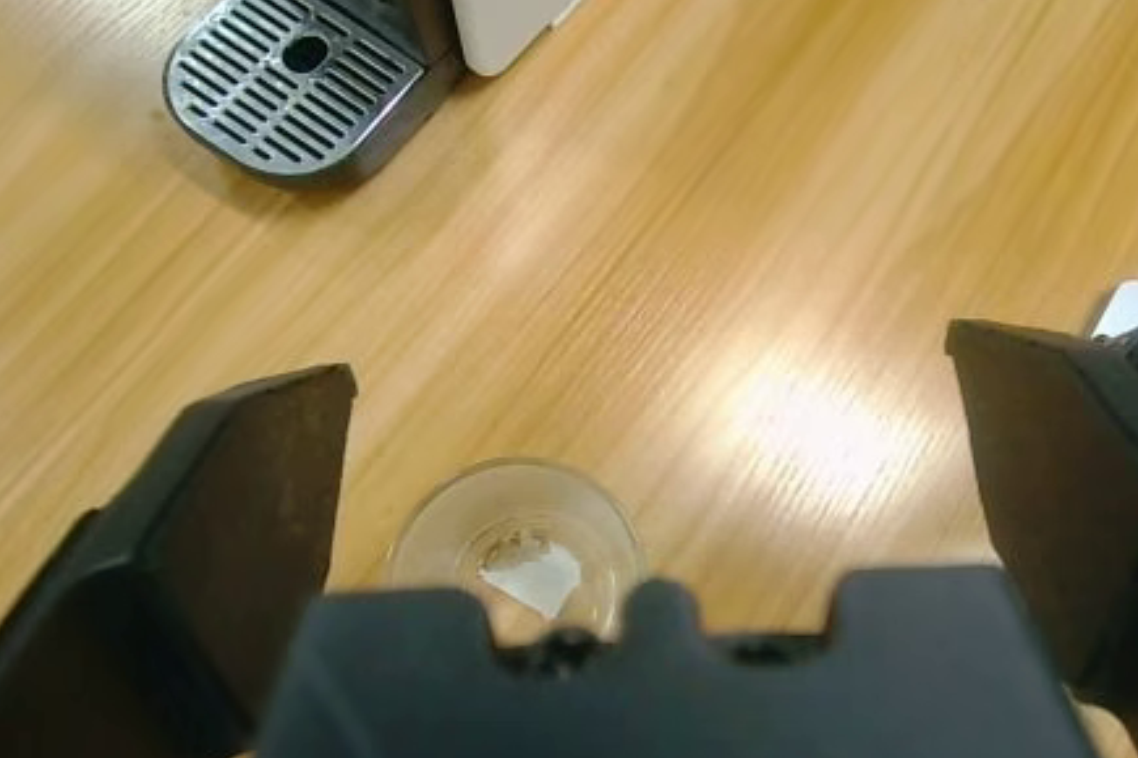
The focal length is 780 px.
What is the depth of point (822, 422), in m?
0.316
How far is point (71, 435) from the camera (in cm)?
28.9
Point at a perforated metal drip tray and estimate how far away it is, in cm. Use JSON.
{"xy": [283, 84], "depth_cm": 30.2}
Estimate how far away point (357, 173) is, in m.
0.309
